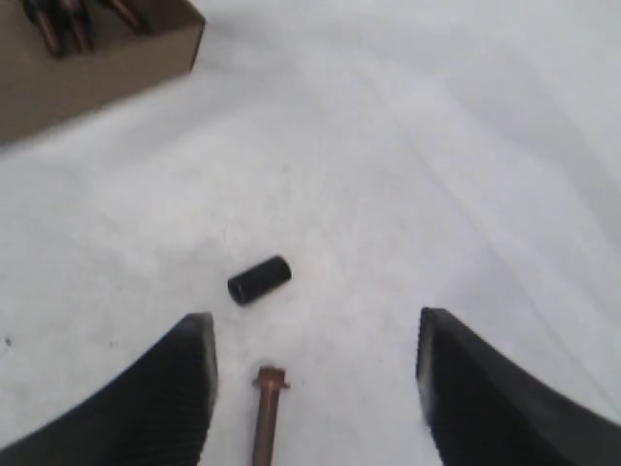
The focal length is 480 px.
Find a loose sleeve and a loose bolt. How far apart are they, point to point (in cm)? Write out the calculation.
Loose sleeve: at (259, 280), depth ≈ 29.6 cm
Loose bolt: at (269, 418), depth ≈ 26.0 cm
Gap in the image plane ≈ 7.0 cm
Depth gap = 29.6 − 26.0 = 3.6 cm
Distance = √(gap in the image plane² + depth gap²) = √(7.0² + 3.6²) = 7.9 cm
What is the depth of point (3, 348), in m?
0.227
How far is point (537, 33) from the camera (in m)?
0.573
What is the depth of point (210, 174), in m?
0.319
